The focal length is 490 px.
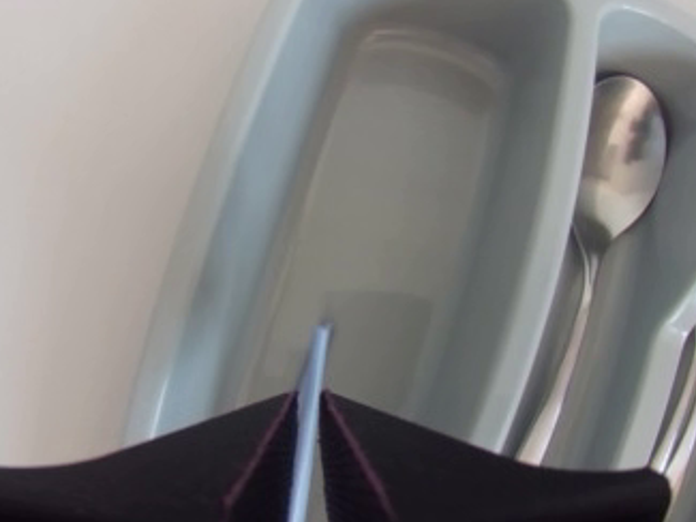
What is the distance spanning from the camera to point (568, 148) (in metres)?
0.113

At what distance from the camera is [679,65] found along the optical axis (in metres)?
0.124

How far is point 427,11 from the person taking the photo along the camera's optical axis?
157mm

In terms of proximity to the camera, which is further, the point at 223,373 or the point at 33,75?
the point at 33,75

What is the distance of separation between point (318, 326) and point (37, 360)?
4.67 inches

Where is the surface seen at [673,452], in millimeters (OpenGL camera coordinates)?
(127, -72, -147)

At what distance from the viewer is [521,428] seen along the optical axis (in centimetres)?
15.6

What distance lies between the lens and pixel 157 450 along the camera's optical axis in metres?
0.060

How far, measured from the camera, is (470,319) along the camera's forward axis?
0.461 ft

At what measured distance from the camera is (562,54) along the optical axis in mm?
118

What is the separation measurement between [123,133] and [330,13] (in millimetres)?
97

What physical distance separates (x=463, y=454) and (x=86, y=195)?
6.93 inches

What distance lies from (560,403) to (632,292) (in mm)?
49

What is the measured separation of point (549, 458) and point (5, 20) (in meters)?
0.331

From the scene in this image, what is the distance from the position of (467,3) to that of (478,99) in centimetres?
3.9

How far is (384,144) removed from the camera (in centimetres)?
17.2

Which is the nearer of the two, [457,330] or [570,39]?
[570,39]

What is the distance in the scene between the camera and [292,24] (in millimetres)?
122

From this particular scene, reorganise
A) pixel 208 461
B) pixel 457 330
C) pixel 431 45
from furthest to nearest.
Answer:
1. pixel 431 45
2. pixel 457 330
3. pixel 208 461

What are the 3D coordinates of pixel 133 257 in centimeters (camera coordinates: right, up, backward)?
(-8.1, 0.2, -17.2)

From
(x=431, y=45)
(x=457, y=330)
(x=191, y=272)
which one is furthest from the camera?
(x=431, y=45)

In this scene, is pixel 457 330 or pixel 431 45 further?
pixel 431 45

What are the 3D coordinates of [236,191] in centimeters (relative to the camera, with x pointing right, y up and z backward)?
(-2.8, 1.8, -12.2)
